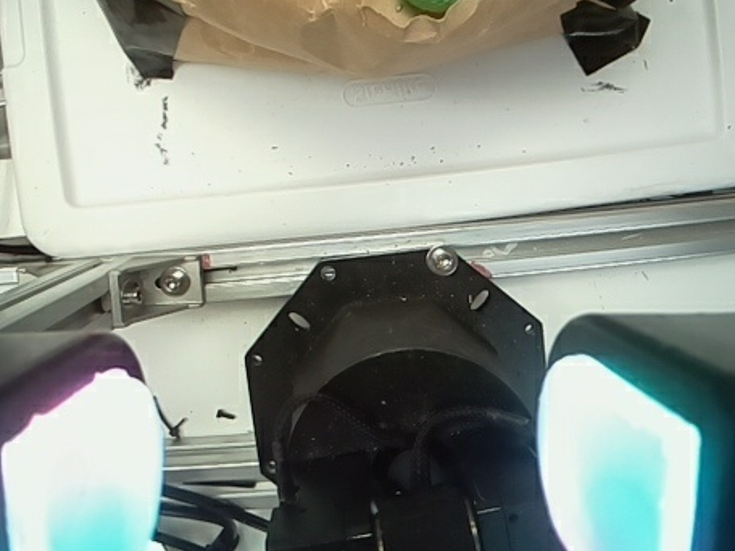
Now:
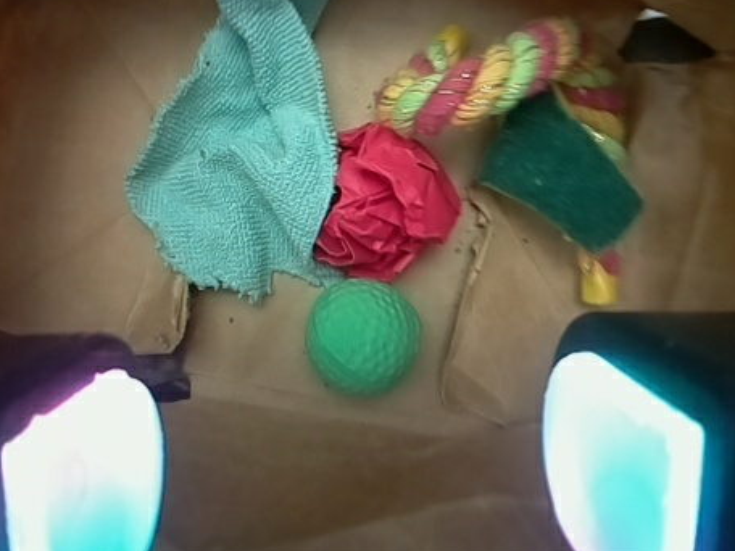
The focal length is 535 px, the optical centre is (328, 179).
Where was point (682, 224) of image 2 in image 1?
out of view
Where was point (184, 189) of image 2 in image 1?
out of view
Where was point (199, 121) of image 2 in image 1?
out of view
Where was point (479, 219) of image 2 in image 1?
out of view
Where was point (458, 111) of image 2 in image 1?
out of view
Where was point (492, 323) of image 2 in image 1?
out of view
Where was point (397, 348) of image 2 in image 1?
out of view
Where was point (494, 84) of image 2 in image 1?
out of view
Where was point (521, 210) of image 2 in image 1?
out of view
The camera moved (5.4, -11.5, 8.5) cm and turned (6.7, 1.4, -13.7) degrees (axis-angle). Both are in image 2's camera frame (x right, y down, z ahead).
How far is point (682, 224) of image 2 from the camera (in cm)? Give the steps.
Match in image 1: out of view, so can't triangulate
Depth ≈ 17.9 cm
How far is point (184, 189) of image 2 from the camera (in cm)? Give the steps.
Match in image 1: out of view, so can't triangulate
Depth ≈ 19.6 cm
